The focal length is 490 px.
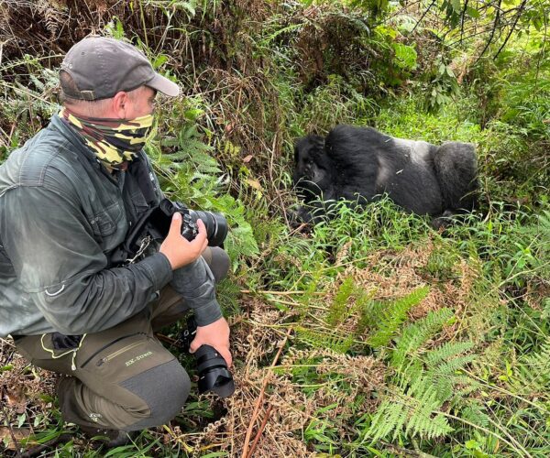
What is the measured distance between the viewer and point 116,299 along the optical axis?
1.76 meters

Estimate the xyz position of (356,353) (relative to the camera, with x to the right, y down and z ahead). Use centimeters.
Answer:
(40, 62, 245)

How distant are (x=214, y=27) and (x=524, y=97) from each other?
8.21 ft

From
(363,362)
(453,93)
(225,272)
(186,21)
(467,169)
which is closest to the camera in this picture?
(363,362)

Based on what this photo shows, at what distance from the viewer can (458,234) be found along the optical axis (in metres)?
3.63

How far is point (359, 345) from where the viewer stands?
2434mm

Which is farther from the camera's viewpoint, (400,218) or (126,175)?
(400,218)

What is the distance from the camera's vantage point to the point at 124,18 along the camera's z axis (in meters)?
3.32

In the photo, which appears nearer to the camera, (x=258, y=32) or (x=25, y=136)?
(x=25, y=136)

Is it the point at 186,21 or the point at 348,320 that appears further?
the point at 186,21

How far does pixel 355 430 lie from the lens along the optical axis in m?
2.13

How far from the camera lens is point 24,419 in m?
2.15

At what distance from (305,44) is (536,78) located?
86.5 inches

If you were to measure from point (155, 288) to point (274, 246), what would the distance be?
4.24ft

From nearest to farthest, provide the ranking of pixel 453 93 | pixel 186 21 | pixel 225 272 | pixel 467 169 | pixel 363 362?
pixel 363 362 < pixel 225 272 < pixel 186 21 < pixel 467 169 < pixel 453 93

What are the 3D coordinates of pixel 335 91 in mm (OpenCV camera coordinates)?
(613, -1409, 5016)

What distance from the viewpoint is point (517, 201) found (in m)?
3.61

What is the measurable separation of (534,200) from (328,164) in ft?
5.37

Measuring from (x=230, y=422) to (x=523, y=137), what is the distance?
10.5 feet

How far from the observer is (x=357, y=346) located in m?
2.43

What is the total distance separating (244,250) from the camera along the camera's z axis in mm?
2709

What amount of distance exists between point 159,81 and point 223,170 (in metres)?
1.50

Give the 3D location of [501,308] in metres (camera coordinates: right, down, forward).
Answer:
(1.22, 0.43, 2.63)
